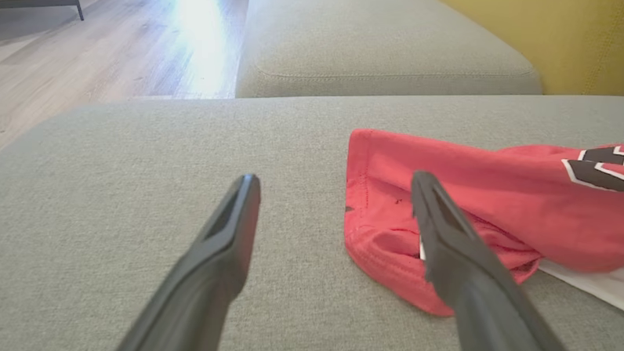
3D dist the grey sofa located at (x=379, y=33) to the point at (x=385, y=327): 24.2 inches.
foreground pick, the point at (x=480, y=279) vs the grey sofa located at (x=379, y=33): The point at (x=480, y=279).
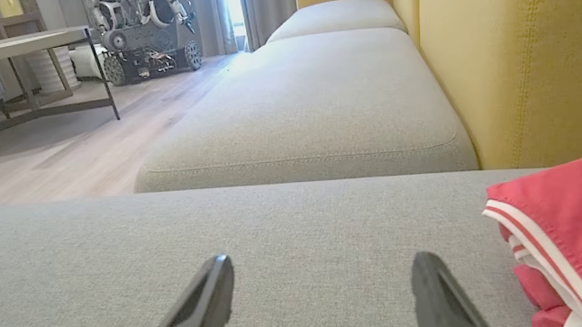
3D dist the point at (x=262, y=136) to the point at (x=342, y=76): 12.5 inches.
foreground pick, the point at (x=342, y=76) vs the low table located at (x=8, y=49): The point at (x=342, y=76).
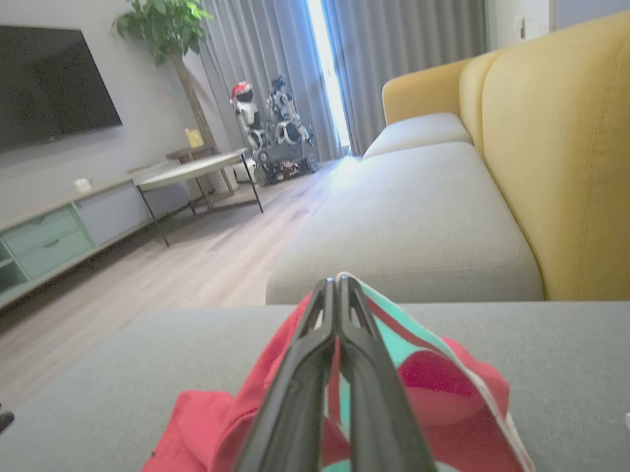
3D dist the point at (x=144, y=42) to the point at (x=87, y=32): 22.1 inches.
foreground pick, the point at (x=584, y=360) vs the point at (x=567, y=60): The point at (x=584, y=360).
